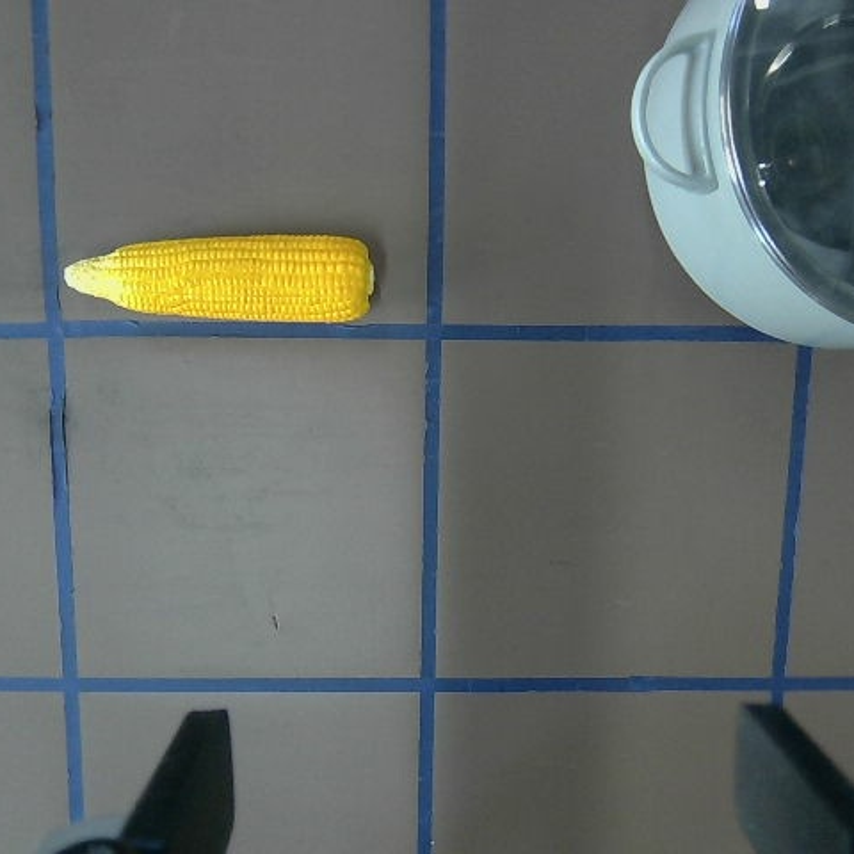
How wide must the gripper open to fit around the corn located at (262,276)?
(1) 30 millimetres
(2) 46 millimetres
2
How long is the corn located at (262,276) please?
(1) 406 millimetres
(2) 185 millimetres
2
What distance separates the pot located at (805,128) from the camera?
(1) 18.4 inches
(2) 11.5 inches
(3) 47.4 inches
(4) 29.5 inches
1
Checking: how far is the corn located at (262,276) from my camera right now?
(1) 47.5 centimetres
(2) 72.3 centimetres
1
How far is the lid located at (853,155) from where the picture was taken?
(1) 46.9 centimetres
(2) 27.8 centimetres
1
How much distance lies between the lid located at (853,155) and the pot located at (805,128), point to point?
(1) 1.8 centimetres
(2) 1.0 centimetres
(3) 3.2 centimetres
3
